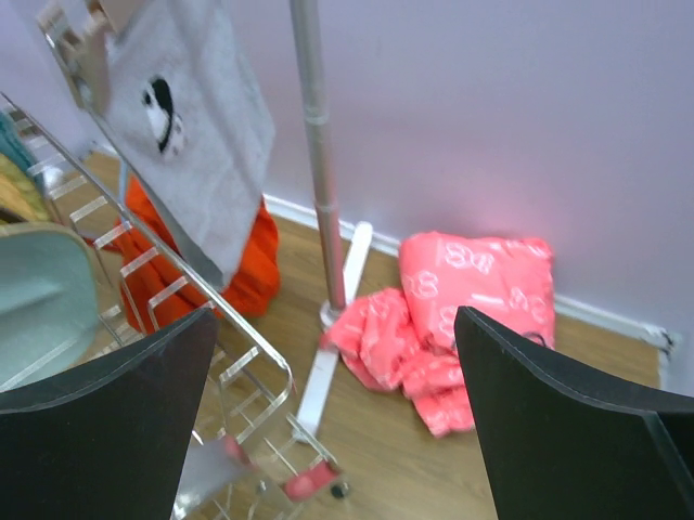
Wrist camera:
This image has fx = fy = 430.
| range to the grey cloth located at (187, 118) (mm) | 372 |
| end effector lateral offset to the grey cloth located at (187, 118) (mm) | 135 to the left |
